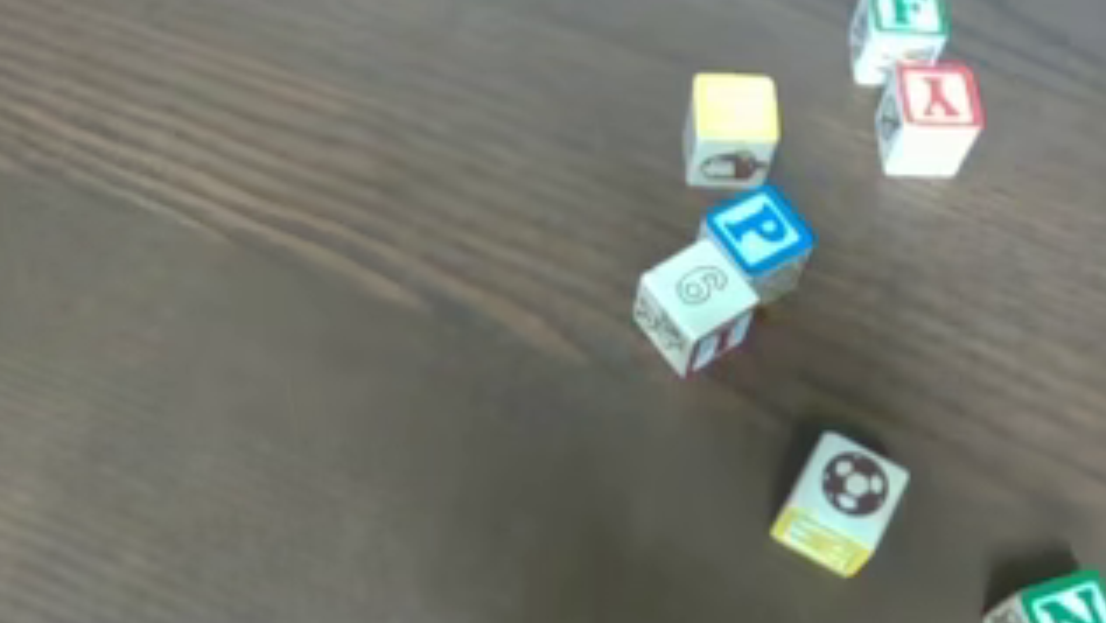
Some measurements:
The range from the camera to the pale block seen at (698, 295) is 38 centimetres.
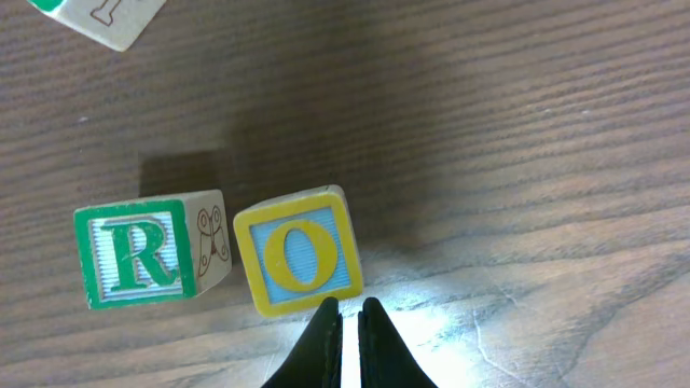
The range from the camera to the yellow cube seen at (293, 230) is 9 centimetres.
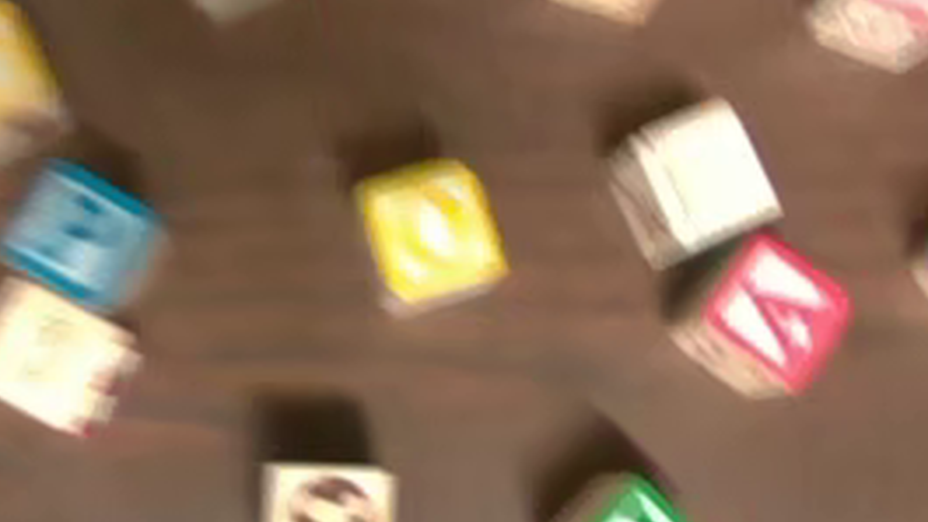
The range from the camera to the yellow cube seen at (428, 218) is 29 centimetres.
